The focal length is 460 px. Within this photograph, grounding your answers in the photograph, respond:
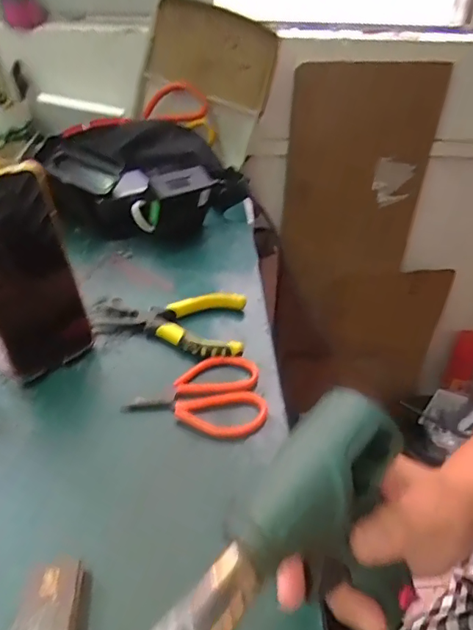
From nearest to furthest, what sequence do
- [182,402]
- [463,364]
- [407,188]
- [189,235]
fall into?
1. [182,402]
2. [189,235]
3. [407,188]
4. [463,364]

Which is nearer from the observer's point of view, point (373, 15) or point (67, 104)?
point (373, 15)

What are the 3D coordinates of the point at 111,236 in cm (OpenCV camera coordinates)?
(-15.5, -9.7, 57.3)

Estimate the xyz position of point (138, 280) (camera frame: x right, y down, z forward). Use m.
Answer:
(-0.115, -0.041, 0.542)

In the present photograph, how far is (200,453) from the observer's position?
384mm

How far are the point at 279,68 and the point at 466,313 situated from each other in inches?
27.58

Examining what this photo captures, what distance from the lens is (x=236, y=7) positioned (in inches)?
34.70

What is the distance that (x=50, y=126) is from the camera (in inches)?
27.99

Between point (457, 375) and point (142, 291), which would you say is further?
point (457, 375)

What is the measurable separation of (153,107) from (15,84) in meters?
0.195

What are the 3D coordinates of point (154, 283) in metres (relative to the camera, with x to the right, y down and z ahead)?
(-0.096, -0.037, 0.542)

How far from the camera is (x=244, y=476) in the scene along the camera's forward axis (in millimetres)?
376

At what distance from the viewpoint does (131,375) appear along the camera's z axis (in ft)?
1.396

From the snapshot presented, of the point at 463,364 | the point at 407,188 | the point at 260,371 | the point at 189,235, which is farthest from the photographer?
the point at 463,364

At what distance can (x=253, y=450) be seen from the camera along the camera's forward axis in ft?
1.240

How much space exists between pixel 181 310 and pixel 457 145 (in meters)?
0.515

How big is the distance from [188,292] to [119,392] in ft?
0.538

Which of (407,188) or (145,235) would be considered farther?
(407,188)

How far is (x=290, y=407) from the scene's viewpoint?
1068mm

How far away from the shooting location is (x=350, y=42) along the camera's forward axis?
0.604m

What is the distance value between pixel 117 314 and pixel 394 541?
13.29 inches

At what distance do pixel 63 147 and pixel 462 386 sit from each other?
3.057 ft

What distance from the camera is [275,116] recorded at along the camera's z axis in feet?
2.688
